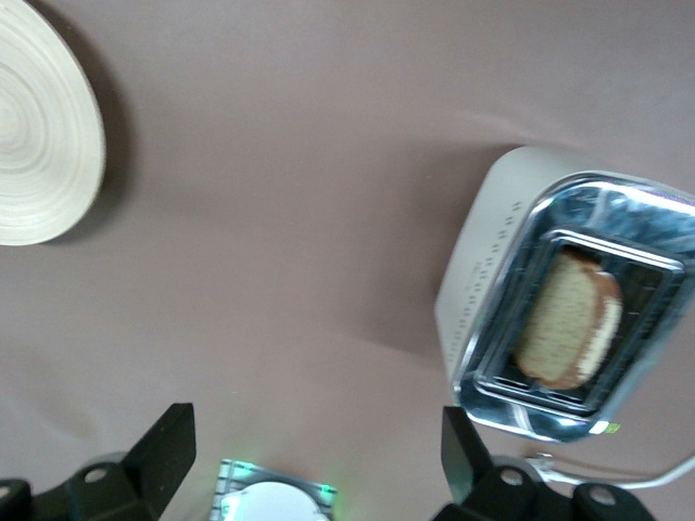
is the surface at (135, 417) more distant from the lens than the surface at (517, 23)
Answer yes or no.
yes
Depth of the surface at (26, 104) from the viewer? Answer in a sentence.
The camera is 17.8 inches from the surface at (26, 104).
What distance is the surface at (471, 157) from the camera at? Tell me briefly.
18.7 inches.
